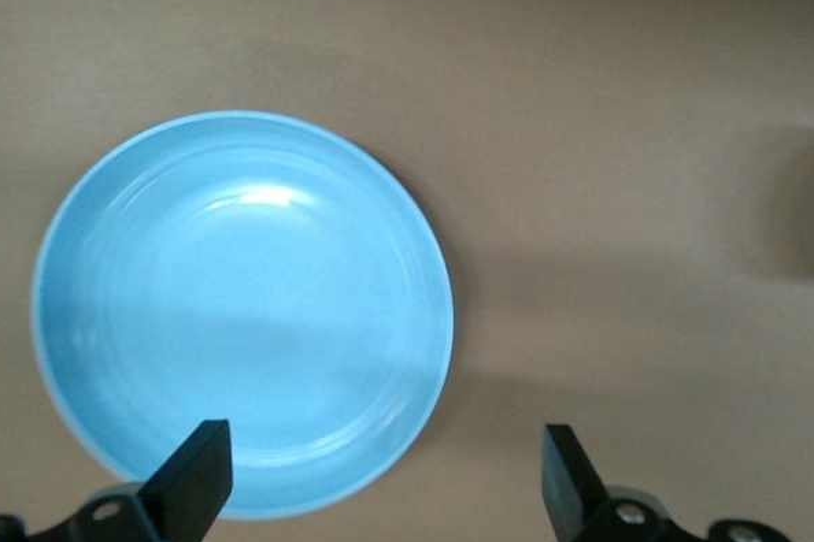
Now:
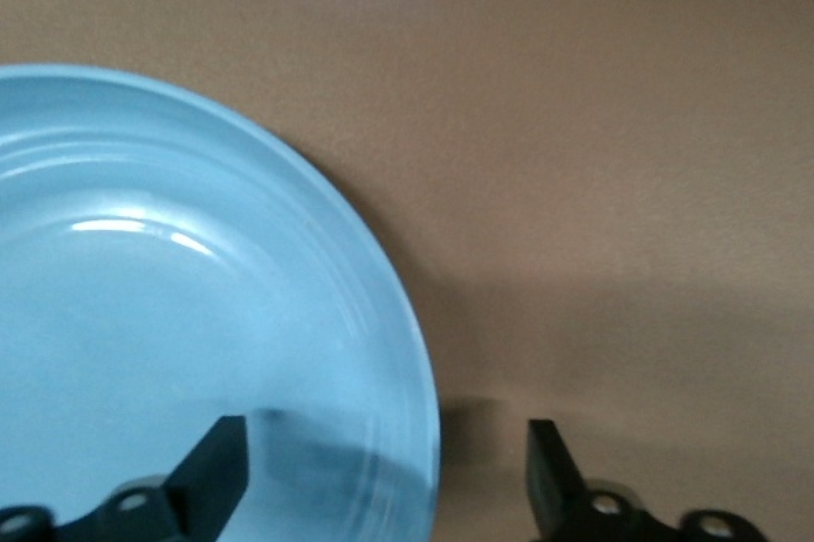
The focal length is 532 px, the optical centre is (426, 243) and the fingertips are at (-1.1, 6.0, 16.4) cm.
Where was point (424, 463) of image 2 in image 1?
[440, 368]
